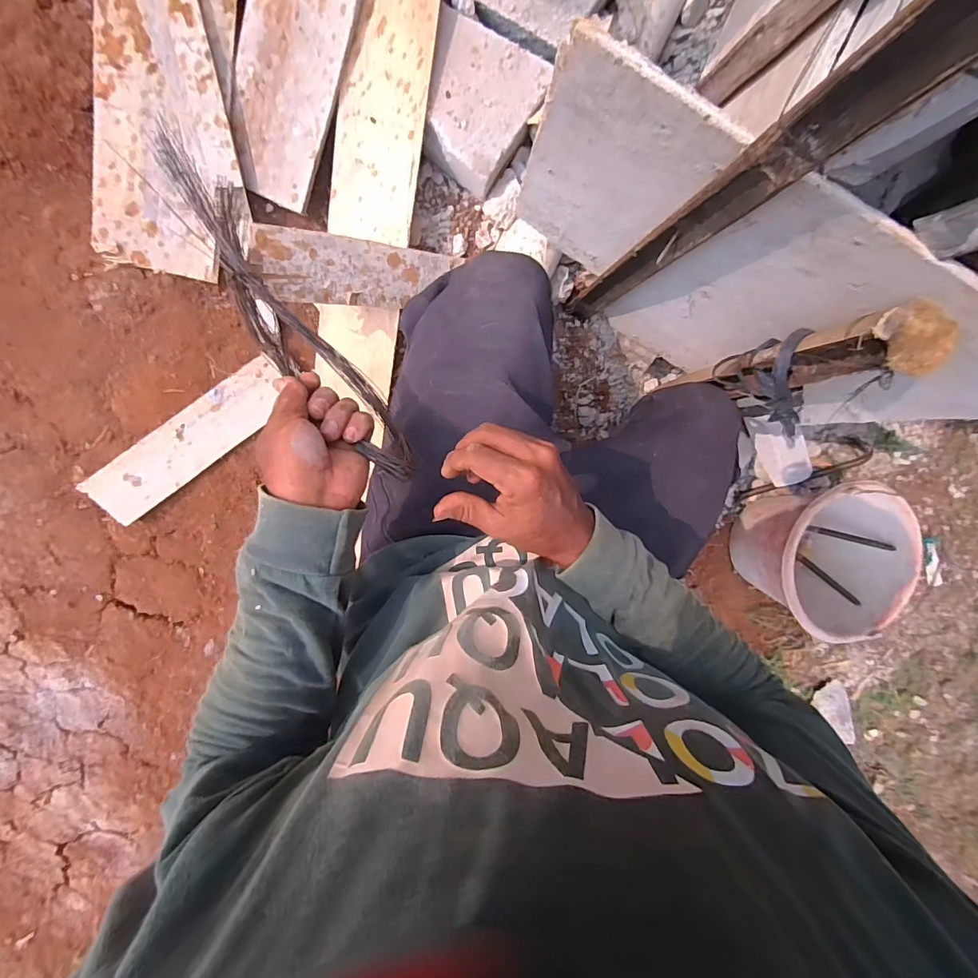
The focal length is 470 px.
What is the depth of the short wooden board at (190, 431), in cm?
62.2
